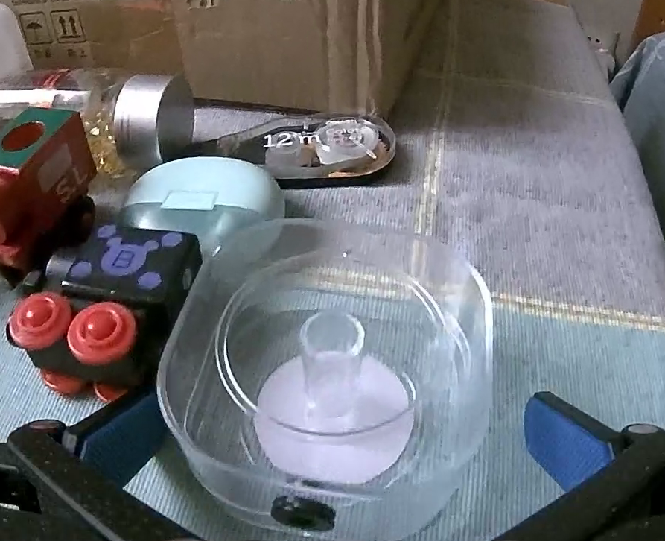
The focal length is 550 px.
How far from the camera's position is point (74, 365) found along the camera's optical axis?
0.141m

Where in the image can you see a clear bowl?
(330,365)

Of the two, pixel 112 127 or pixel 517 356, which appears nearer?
pixel 517 356

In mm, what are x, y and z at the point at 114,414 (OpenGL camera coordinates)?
(-46, -31, -109)

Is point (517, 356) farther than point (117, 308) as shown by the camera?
Yes

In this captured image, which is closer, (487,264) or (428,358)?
(428,358)

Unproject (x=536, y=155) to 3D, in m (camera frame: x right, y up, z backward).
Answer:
(0.093, 0.053, -0.238)

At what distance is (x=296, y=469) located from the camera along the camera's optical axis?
5.65 inches

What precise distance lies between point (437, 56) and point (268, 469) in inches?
9.86

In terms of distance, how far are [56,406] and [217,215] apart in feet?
0.265

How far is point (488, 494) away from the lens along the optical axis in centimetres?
13.8

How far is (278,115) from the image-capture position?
25.4 cm

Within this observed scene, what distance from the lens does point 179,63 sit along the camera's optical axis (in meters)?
0.244

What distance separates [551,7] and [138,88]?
33.2 cm

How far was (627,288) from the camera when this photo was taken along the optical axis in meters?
0.185

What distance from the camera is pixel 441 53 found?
305 millimetres

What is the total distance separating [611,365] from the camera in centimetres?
16.4

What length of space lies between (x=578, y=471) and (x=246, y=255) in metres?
0.124
